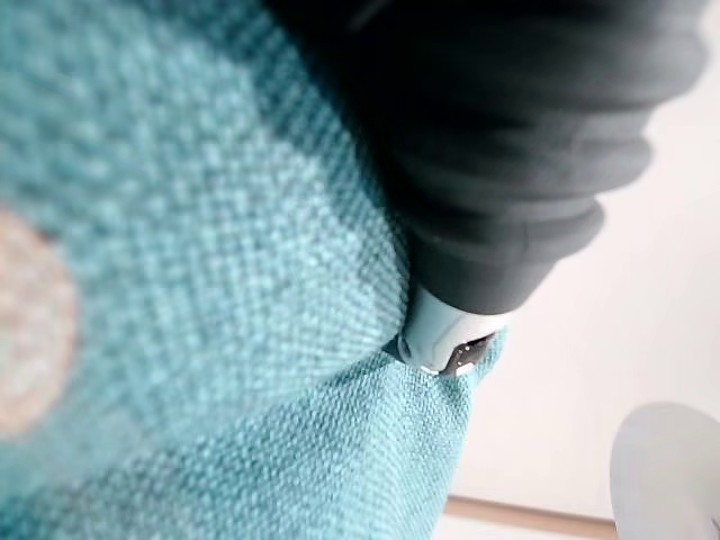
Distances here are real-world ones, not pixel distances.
Measure how far pixel (452, 331) and pixel (329, 471) are from each other. No need to be exact.
2 inches
distance camera pixel (297, 421)
No need to be exact.
I'd say 3 inches.
I want to know how far pixel (377, 446) is from the camera. No need to be exact.
It's about 4 inches away.
Range to pixel (329, 471)? No need to be exact.
The depth is 3 inches.
Depth reading at pixel (282, 393)? No need to be exact.
I'd estimate 3 inches.
What distance separates pixel (422, 134) from pixel (297, 421)? No need to be exact.
Somewhere around 3 inches.
Let me check the distance from pixel (377, 446) to pixel (189, 417). No need to be exact.
2 inches or so.
What depth does the camera see pixel (452, 331) at? No need to be exact.
That's 3 inches.
